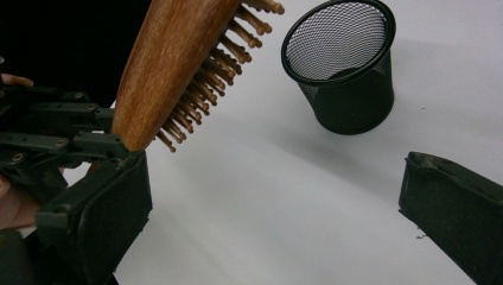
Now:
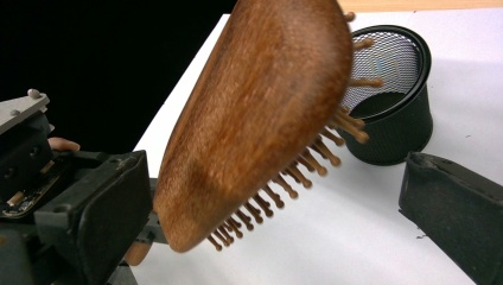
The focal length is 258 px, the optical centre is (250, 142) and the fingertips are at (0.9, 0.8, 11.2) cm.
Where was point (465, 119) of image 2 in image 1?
[422, 93]
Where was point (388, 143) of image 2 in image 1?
[352, 110]
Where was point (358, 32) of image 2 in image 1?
[334, 1]
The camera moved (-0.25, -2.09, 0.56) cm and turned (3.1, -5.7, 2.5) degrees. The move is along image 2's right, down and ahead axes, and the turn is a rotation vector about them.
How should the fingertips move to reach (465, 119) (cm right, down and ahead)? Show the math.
In image 1: (422, 93)
Lens distortion: small
Without the rotation = (422, 93) rotated by (-3.1, 5.7, -2.5) degrees = (458, 96)
Parallax in y = 96 − 119 = -23 px
Pixels from centre = 96 − 142 = -46 px
Depth = (focal length × move down − pixels from centre × move ahead) / parallax = (258 × (-2.09) − (-46) × 0.56) / (-23) = (-539.22 − (-25.76)) / (-23) = -513.46 / (-23) = 22.3 cm
Right of the camera ≈ 18.8 cm
Down from the camera ≈ -2.1 cm
From the fingertips = (right, down, depth) − fingertips = (18.8, -2.1, 22.3) − (0.9, 0.8, 11.2) = (17.9, -2.9, 11.1) cm
Between the fingers? no
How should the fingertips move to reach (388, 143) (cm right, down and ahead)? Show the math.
In image 1: (352, 110)
Lens distortion: small
Without the rotation = (352, 110) rotated by (-3.1, 5.7, -2.5) degrees = (381, 118)
Parallax in y = 118 − 143 = -25 px
Pixels from centre = 118 − 142 = -24 px
Depth = (focal length × move down − pixels from centre × move ahead) / parallax = (258 × (-2.09) − (-24) × 0.56) / (-25) = (-539.22 − (-13.44)) / (-25) = -525.78 / (-25) = 21.0 cm
Right of the camera = (x − centre x) × depth / focal length = (388 − 250) × 21.0 / 258 = 11.2 cm
Down from the camera = (y − centre y) × depth / focal length = (143 − 142) × 21.0 / 258 = 0.1 cm
From the fingertips = (right, down, depth) − fingertips = (11.2, 0.1, 21.0) − (0.9, 0.8, 11.2) = (10.3, -0.7, 9.8) cm
Between the fingers? no
